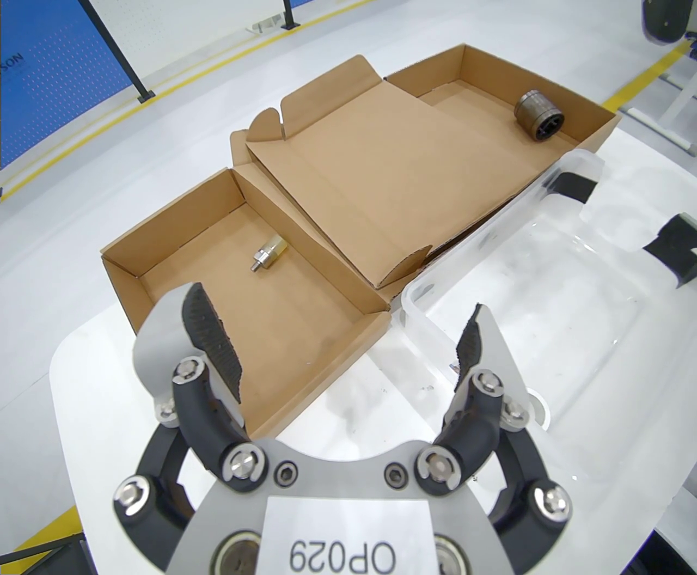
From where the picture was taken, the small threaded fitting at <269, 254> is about 35.4 centimeters away.
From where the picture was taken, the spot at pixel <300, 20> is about 233.4 centimeters away.
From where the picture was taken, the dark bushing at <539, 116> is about 39.6 centimeters away.
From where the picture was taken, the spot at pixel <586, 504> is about 22.1 centimeters away.
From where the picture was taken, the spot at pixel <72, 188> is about 162.3 centimeters away.
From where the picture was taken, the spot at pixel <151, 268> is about 38.6 centimeters away.
